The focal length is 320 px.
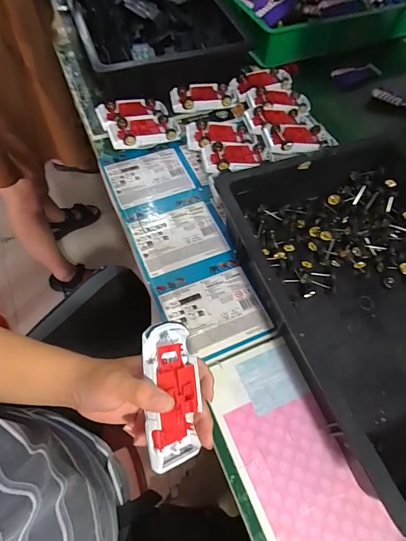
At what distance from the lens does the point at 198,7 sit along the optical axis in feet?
2.460

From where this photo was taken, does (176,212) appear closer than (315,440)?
No

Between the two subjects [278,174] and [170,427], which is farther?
[278,174]

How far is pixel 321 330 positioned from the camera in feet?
1.447

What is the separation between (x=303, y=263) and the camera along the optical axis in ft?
1.587

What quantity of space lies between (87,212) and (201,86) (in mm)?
902

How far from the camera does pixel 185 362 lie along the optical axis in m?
0.323

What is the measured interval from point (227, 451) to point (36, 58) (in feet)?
2.610

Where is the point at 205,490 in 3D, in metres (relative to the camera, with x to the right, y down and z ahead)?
(0.008, 0.667, 0.936)

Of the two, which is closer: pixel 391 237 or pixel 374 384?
pixel 374 384

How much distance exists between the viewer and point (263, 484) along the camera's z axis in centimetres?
35.0

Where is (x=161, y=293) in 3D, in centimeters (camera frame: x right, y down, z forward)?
(-6.0, 3.6, 47.3)

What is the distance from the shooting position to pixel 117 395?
0.278m

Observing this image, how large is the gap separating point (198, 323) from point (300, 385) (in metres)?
0.159

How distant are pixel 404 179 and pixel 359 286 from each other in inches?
8.47

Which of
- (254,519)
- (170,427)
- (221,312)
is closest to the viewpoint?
(170,427)

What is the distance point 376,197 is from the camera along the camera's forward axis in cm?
52.9

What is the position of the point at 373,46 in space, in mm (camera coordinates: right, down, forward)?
(430, -560, 836)

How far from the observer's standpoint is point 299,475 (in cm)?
35.5

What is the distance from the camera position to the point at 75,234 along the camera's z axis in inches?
54.41

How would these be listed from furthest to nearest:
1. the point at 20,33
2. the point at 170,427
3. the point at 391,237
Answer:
the point at 20,33, the point at 391,237, the point at 170,427

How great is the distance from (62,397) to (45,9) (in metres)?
0.728

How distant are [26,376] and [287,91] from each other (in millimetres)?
713
